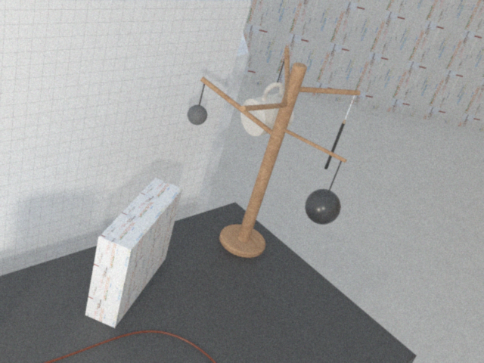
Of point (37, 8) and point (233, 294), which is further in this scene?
point (233, 294)

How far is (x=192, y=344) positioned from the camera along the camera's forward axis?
1021 mm

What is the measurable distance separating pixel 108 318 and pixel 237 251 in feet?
1.110

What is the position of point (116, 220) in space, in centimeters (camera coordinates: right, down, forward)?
(-20.5, 6.3, 97.4)

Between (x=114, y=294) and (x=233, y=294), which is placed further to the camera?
(x=233, y=294)

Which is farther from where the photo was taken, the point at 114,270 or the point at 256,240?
the point at 256,240

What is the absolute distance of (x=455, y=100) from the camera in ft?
13.602

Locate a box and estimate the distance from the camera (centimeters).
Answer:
(131, 251), 93.0 centimeters

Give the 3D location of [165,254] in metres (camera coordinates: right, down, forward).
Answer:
(-0.150, 0.143, 1.174)

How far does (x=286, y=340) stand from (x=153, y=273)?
0.916 ft

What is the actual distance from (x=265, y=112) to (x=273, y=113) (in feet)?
0.066

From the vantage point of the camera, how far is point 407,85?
4043 mm

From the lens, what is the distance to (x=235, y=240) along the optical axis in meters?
1.279

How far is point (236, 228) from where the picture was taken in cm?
131.7

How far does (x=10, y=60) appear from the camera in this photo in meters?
0.976

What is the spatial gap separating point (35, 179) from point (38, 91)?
189mm

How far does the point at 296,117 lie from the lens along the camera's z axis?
366.1 centimetres

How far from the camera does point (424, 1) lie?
147.13 inches
